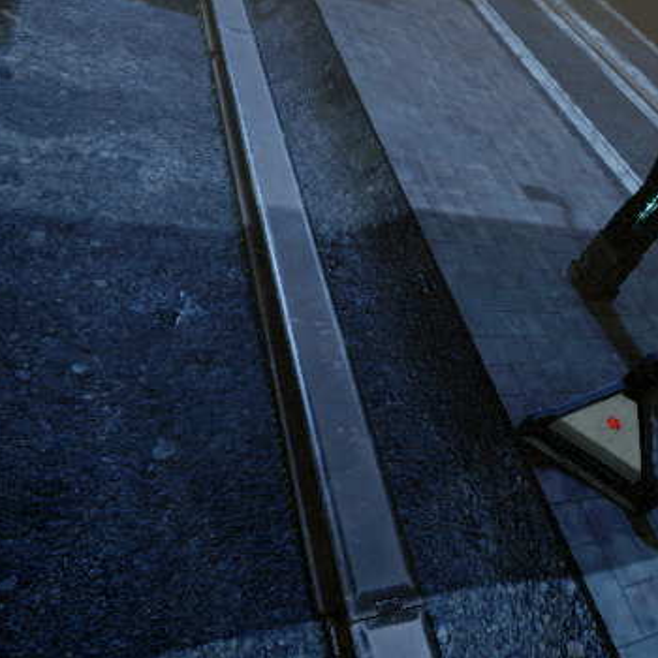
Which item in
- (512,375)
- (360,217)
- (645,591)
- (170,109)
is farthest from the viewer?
(170,109)

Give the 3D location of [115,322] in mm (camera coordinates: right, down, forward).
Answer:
(-2257, -93, 7010)

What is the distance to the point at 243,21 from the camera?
37.5 ft

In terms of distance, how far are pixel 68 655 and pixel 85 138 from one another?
667cm

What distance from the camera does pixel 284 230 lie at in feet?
25.3

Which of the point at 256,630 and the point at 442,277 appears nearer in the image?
the point at 256,630

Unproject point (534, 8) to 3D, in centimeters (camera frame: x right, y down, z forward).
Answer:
(668, -1040, 1820)

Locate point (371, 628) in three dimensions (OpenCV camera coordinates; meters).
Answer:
(0.36, 2.32, 4.80)

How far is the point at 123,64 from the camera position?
10532 millimetres

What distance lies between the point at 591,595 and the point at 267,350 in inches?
162

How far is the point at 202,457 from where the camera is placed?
621 centimetres

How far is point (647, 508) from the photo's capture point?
5.62 metres

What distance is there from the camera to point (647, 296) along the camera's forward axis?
857cm

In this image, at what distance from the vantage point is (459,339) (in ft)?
22.9

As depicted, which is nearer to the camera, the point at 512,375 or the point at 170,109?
the point at 512,375

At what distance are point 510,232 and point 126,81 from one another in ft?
21.9

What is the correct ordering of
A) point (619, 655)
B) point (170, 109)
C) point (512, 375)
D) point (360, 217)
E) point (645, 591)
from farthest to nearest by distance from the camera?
point (170, 109) > point (360, 217) > point (512, 375) > point (645, 591) > point (619, 655)

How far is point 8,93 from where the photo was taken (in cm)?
913

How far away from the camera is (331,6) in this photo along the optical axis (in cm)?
1242

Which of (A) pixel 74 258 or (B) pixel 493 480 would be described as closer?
(B) pixel 493 480

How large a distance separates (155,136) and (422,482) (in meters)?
6.55

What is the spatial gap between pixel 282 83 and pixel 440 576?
917 cm

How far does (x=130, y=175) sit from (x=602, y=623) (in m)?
7.77
